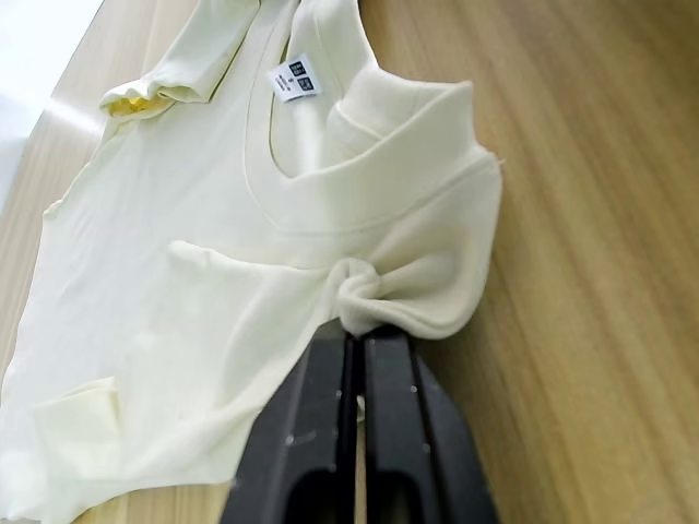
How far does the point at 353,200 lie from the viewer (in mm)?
111

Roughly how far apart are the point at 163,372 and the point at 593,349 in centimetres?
18.1

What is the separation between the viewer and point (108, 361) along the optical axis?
0.695 feet

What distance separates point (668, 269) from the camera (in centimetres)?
7.9

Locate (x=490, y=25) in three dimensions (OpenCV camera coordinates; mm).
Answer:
(51, -97, 124)

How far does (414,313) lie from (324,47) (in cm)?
12.6

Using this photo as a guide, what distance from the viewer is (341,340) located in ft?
0.24

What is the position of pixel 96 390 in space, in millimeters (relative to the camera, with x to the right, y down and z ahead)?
(-146, 61, 187)

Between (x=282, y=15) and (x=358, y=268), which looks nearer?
(x=358, y=268)

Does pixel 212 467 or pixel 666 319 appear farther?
pixel 212 467

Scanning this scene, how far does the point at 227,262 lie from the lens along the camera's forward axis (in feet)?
0.49

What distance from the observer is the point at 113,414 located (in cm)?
17.9

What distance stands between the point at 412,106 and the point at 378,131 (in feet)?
0.04

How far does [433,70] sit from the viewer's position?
0.14m

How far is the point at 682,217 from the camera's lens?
79 millimetres

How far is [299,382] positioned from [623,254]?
8.6cm

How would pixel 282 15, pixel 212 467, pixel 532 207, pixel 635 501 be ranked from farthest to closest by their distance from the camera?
1. pixel 282 15
2. pixel 212 467
3. pixel 532 207
4. pixel 635 501

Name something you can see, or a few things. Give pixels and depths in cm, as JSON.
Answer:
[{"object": "small label", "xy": [292, 76], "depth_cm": 15.4}]
